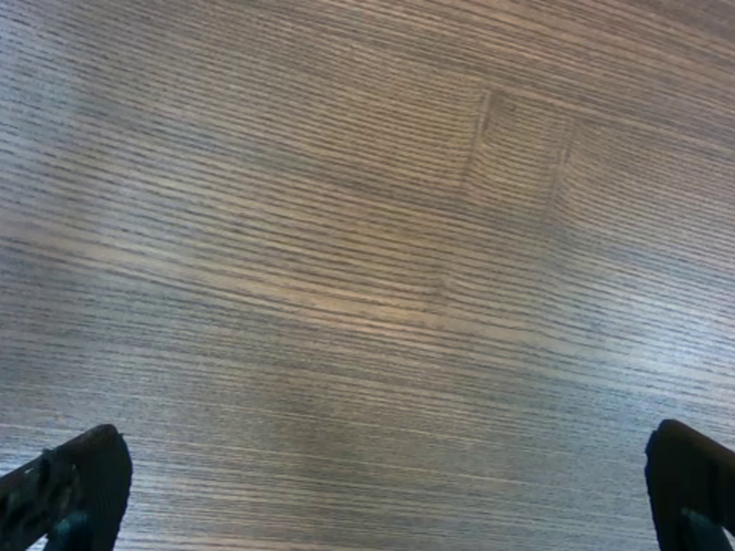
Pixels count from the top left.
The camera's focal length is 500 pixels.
Estimate the distance from the camera to pixel [602, 126]. (in mm) No need to be exact. Spell it out.
one hundred ninety-four millimetres

For this image, determine the depth of pixel [651, 257]. (in mm) No need to be exact. Spell it out.
two hundred one millimetres

From where this photo was taken, how far away is pixel [504, 458], in mm? No need to be exact. Spell it out.
one hundred ninety-eight millimetres

What depth does the camera see pixel [215, 495] at, in mm? No need to be exact. Spell it out.
one hundred eighty-one millimetres

